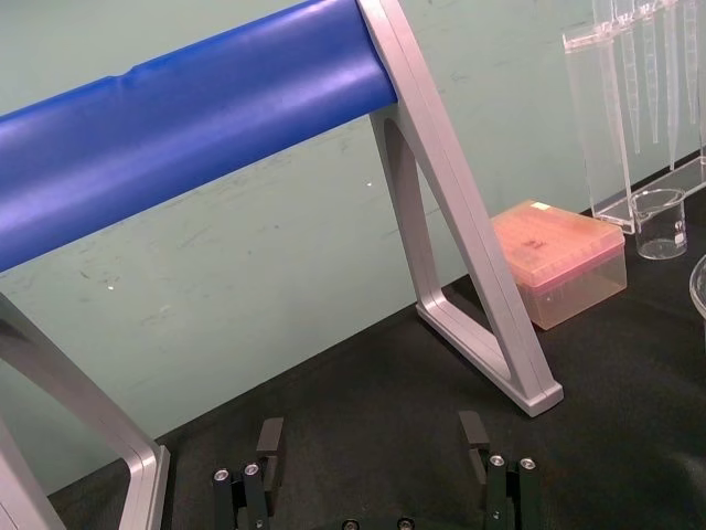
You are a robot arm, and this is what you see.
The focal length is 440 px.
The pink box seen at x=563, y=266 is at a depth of 0.287 m.
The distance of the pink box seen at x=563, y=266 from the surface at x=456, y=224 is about 0.098 m.
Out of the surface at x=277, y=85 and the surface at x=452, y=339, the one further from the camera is the surface at x=452, y=339.
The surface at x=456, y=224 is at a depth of 0.239 m.
